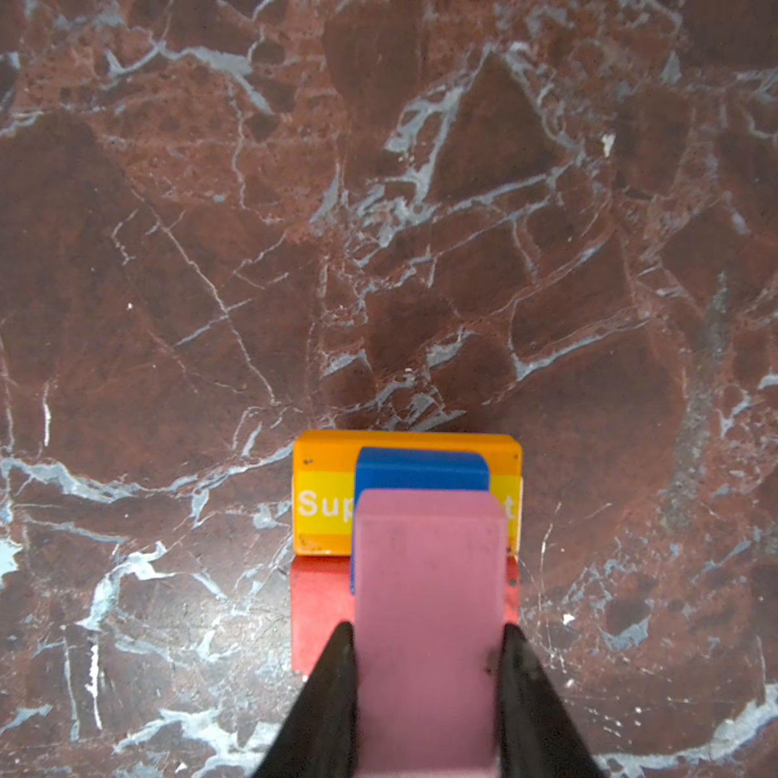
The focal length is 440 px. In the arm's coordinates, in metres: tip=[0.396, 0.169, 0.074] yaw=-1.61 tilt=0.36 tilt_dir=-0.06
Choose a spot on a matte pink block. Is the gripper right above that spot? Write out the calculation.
Matte pink block: at (430, 572)
Spot straight below the gripper: (416, 643)
Error right in the image ≈ 0.002 m
Error up in the image ≈ 0.021 m
Image right, in the arm's axes = (cos(yaw), sin(yaw)) = (cos(-1.61), sin(-1.61)) = (-0.039, -0.999)
Image up, in the arm's axes = (-sin(yaw), cos(yaw)) = (0.999, -0.039)
Move = error right · image right + error up · image up = 0.002 · (-0.039, -0.999) + 0.021 · (0.999, -0.039) = (0.021, -0.003) m
New position = tip + move = (0.396, 0.169) + (0.021, -0.003) = (0.417, 0.166) m
Length of the move = √(0.021² + (-0.003)²) = 0.021 m
Lined up (within 0.02 m)? 0.021 ≥ 0.02, so no
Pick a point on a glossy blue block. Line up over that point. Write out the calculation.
Glossy blue block: at (422, 469)
Spot straight below the gripper: (416, 643)
Error right in the image ≈ 0.001 m
Error up in the image ≈ 0.034 m
Image right, in the arm's axes = (cos(yaw), sin(yaw)) = (cos(-1.61), sin(-1.61)) = (-0.039, -0.999)
Image up, in the arm's axes = (-sin(yaw), cos(yaw)) = (0.999, -0.039)
Move = error right · image right + error up · image up = 0.001 · (-0.039, -0.999) + 0.034 · (0.999, -0.039) = (0.034, -0.002) m
New position = tip + move = (0.396, 0.169) + (0.034, -0.002) = (0.430, 0.167) m
Length of the move = √(0.034² + (-0.002)²) = 0.034 m
Lined up before moving (within 0.02 m)? 0.034 ≥ 0.02, so no
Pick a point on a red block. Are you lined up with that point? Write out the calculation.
Red block: at (316, 607)
Spot straight below the gripper: (416, 643)
Error right in the image ≈ -0.026 m
Error up in the image ≈ -0.003 m
Image right, in the arm's axes = (cos(yaw), sin(yaw)) = (cos(-1.61), sin(-1.61)) = (-0.039, -0.999)
Image up, in the arm's axes = (-sin(yaw), cos(yaw)) = (0.999, -0.039)
Move = error right · image right + error up · image up = -0.026 · (-0.039, -0.999) + (-0.003) · (0.999, -0.039) = (-0.002, 0.026) m
New position = tip + move = (0.396, 0.169) + (-0.002, 0.026) = (0.394, 0.195) m
Length of the move = √((-0.002)² + 0.026²) = 0.026 m
Lined up (within 0.02 m)? 0.026 ≥ 0.02, so no
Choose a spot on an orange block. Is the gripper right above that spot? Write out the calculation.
Orange block: at (328, 451)
Spot straight below the gripper: (416, 643)
Error right in the image ≈ -0.022 m
Error up in the image ≈ 0.035 m
Image right, in the arm's axes = (cos(yaw), sin(yaw)) = (cos(-1.61), sin(-1.61)) = (-0.039, -0.999)
Image up, in the arm's axes = (-sin(yaw), cos(yaw)) = (0.999, -0.039)
Move = error right · image right + error up · image up = -0.022 · (-0.039, -0.999) + 0.035 · (0.999, -0.039) = (0.036, 0.021) m
New position = tip + move = (0.396, 0.169) + (0.036, 0.021) = (0.432, 0.190) m
Length of the move = √(0.036² + 0.021²) = 0.042 m
Lined up (within 0.02 m)? 0.042 ≥ 0.02, so no
